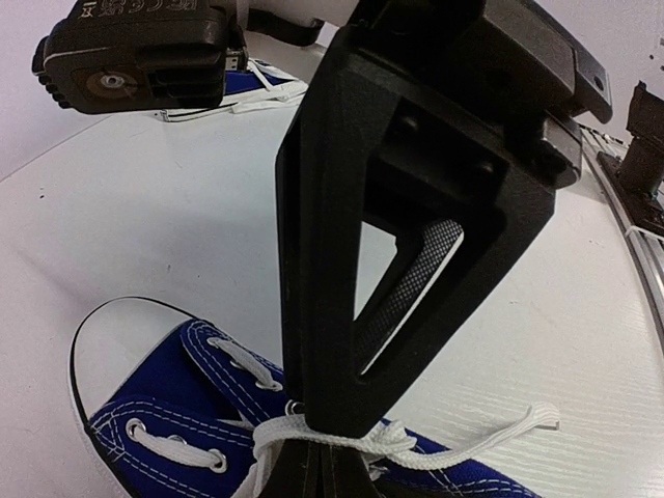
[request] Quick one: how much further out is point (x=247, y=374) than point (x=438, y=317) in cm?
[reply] 4.1
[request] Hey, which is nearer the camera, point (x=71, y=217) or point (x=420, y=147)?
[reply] point (x=420, y=147)
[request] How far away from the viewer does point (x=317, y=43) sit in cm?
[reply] 10.2
